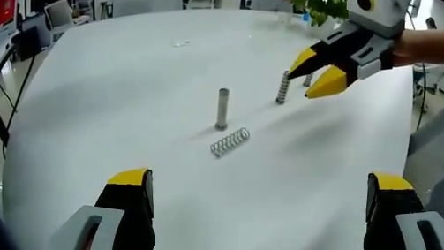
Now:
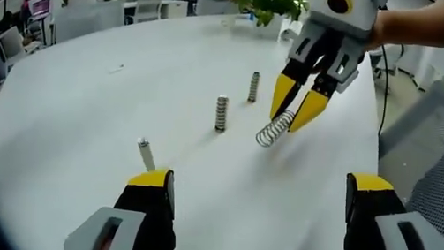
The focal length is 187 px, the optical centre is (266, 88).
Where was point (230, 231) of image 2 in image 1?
[278, 180]
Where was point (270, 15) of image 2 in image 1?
[324, 17]
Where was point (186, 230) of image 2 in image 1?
[241, 173]
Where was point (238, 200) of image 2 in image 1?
[288, 156]
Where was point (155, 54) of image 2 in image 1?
[217, 37]
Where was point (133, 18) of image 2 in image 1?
[187, 6]
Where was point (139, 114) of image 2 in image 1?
[206, 81]
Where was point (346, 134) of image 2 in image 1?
[381, 127]
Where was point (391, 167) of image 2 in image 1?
[416, 164]
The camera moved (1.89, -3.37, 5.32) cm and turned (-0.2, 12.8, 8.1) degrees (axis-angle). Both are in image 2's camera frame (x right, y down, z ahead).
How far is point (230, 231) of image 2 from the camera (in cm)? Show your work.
Same point in image 1: (278, 180)
Lens distortion: too large to triangulate
Depth by eye ≈ 13.4 cm
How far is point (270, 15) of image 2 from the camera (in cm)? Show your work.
Same point in image 1: (324, 17)
Lens distortion: too large to triangulate
Depth by eye ≈ 78.7 cm
